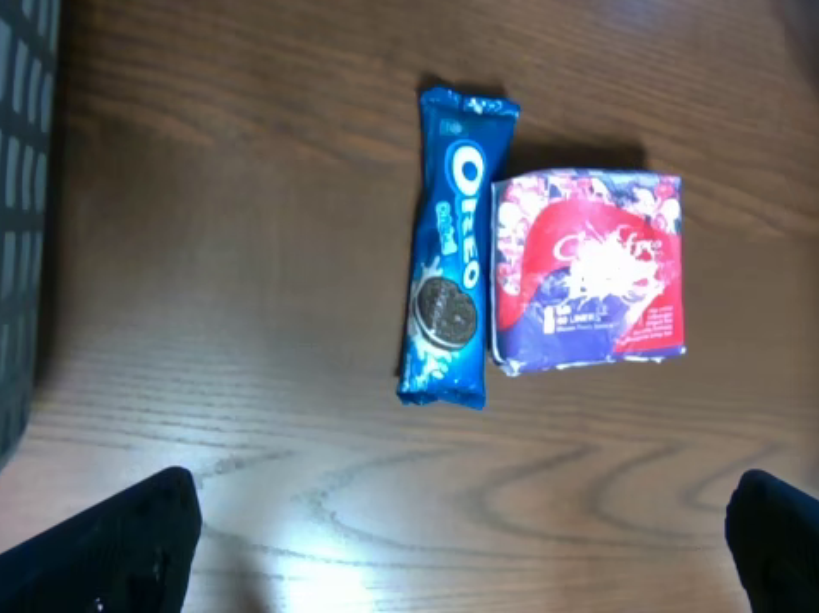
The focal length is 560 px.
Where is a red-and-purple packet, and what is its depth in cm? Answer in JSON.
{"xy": [586, 224], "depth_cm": 33.7}
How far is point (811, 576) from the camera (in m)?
0.075
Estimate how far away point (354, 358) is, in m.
0.357
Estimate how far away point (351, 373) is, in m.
0.357
